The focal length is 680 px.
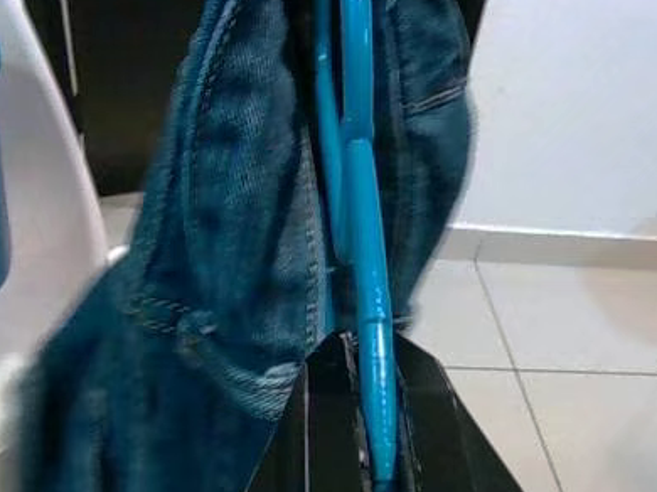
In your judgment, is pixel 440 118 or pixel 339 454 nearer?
pixel 339 454

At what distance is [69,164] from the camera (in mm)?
872

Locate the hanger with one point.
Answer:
(354, 255)

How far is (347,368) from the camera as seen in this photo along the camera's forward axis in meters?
0.088

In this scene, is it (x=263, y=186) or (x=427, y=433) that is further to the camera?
(x=263, y=186)

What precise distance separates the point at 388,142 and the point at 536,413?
3.491 feet

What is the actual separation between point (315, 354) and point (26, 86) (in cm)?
83.3

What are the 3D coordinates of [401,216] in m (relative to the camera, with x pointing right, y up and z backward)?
(0.018, 0.007, -0.172)

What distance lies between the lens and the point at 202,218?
0.145 metres

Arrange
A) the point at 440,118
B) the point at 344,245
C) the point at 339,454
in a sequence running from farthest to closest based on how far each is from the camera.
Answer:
the point at 440,118 → the point at 344,245 → the point at 339,454

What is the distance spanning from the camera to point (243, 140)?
14.4cm

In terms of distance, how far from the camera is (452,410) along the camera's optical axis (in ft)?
0.276

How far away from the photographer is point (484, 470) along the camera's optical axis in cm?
7.6

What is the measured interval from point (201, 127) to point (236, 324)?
41mm

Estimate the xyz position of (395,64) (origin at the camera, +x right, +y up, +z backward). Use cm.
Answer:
(1.5, 4.1, -15.6)

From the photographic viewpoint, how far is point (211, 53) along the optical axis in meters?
0.129

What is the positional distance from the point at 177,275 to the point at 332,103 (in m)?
0.049

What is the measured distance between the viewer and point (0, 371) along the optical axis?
734mm
